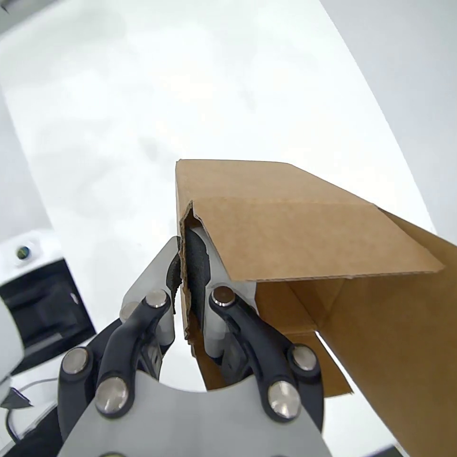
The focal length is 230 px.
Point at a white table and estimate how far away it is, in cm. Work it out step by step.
Location: (136, 94)
Edge pixels: (35, 178), (364, 81)
Size in the image = √((364 - 35)² + (178 - 81)²) = 343 px
Actual size ≈ 60.0 cm
Depth = focal length · actual size / size in the image = 230 · 60.0 / 343 = 40.2 cm
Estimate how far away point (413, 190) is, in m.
0.354
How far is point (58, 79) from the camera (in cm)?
39.8
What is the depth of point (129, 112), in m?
0.391
